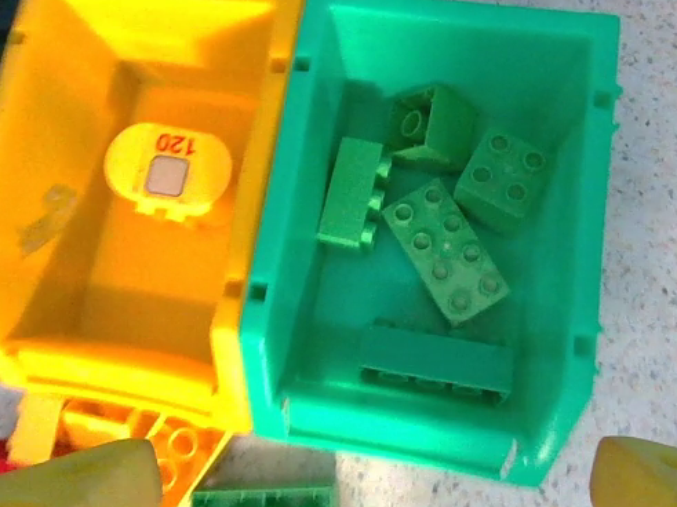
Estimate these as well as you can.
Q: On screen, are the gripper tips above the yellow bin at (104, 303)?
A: no
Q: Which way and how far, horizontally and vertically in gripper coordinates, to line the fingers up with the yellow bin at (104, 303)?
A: left by 13.6 cm / down by 6.7 cm
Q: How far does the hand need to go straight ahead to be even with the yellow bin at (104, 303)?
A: 16.9 cm
